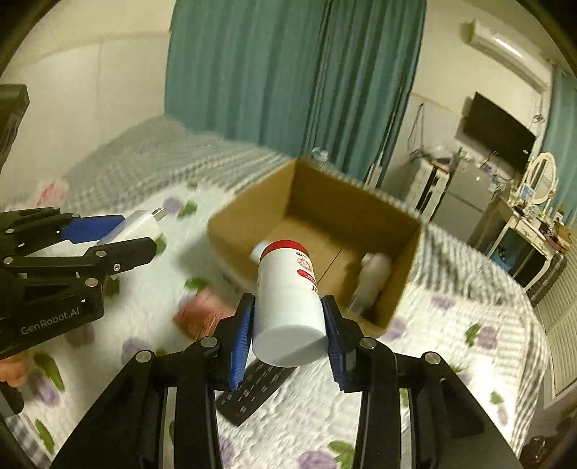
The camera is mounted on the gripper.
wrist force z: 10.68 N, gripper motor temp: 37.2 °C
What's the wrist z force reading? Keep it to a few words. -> 10.68 N
Estimate how far from the lens the black remote at pixel x=252, y=393 is. (Unit: millimetres) A rough figure will do. -> 198 mm
How far into the scene is the open cardboard box at pixel x=393, y=217, counting from the camera, in millimetres? A rough figure will do. -> 295 mm
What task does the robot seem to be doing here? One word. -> Packing
How far does point x=268, y=192 lie from the point of view of this shot, in millimetres? A rough figure will do. -> 311 mm
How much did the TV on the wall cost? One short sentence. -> Can't tell the TV's price from a photo.
The red cap at pixel x=285, y=244 from the spot at pixel x=202, y=314, distance, in millimetres? A rough figure will do. -> 187 mm
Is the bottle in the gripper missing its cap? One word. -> No
